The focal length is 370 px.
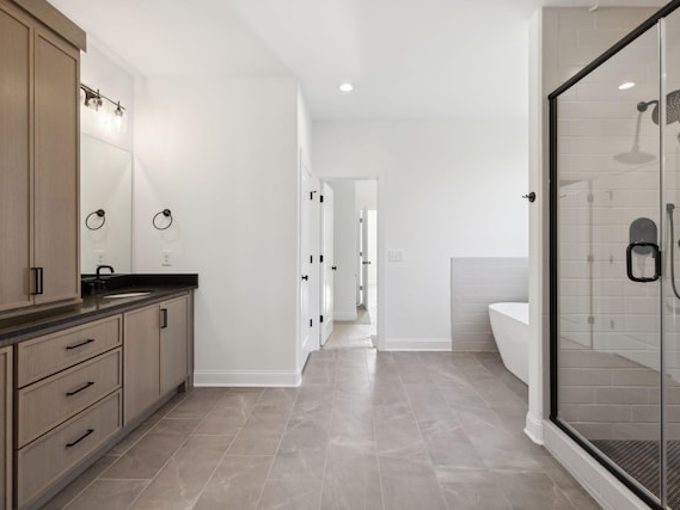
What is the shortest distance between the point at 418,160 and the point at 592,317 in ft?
8.68

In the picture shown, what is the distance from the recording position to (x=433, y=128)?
4.16 metres

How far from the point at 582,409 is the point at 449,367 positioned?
1.63m

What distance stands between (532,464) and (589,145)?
1.72 meters

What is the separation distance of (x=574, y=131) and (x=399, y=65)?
4.72ft

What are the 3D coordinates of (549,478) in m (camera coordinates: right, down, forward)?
(1.02, 1.09, 1.80)

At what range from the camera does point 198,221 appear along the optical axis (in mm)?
3155

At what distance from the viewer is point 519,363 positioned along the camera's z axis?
316 cm

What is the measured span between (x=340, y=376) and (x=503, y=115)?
3183mm

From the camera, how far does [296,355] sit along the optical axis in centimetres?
313

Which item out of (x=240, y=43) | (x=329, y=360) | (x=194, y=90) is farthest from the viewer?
(x=329, y=360)

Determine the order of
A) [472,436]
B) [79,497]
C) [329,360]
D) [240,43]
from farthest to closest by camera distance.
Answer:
[329,360] → [240,43] → [472,436] → [79,497]

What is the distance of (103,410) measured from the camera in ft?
6.50

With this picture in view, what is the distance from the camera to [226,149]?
123 inches

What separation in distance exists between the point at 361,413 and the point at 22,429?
5.87 feet

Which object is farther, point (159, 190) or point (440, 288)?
point (440, 288)

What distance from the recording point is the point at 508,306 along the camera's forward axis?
3.80 m

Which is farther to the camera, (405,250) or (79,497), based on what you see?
(405,250)

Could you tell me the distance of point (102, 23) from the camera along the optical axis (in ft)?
7.95

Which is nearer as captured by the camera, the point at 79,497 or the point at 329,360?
the point at 79,497

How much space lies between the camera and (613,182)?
1.85 metres

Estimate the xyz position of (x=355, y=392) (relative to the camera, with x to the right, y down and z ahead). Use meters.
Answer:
(0.12, 1.08, 2.94)

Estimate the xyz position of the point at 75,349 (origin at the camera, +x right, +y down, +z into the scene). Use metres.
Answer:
(-1.24, 0.44, 1.79)
